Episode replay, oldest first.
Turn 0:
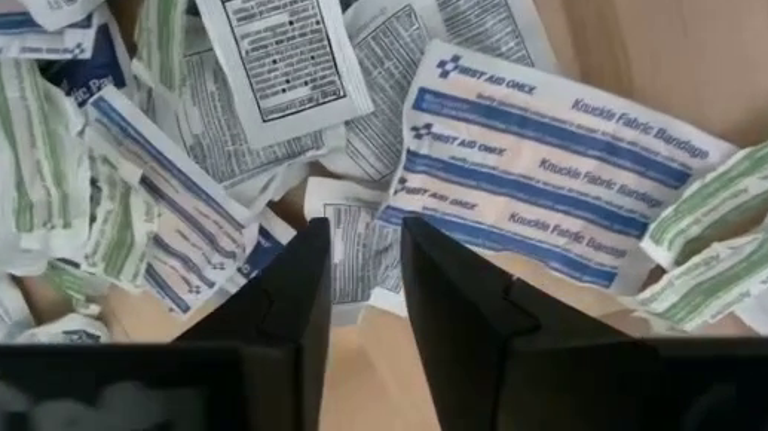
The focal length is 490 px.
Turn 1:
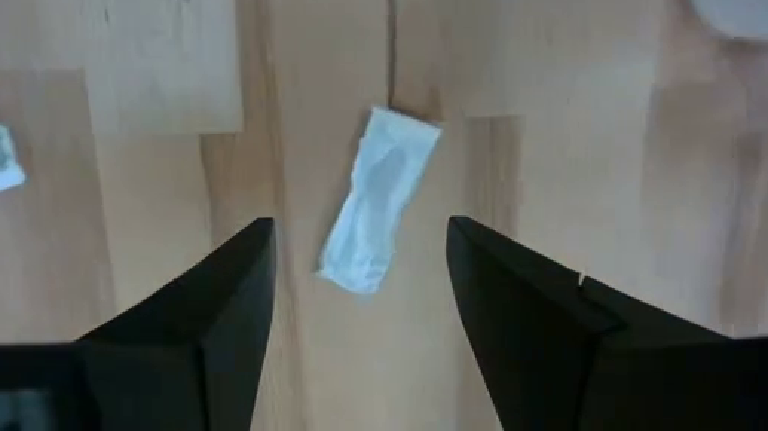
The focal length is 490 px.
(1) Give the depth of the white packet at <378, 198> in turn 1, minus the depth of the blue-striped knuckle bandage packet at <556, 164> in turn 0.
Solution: 2.6 cm
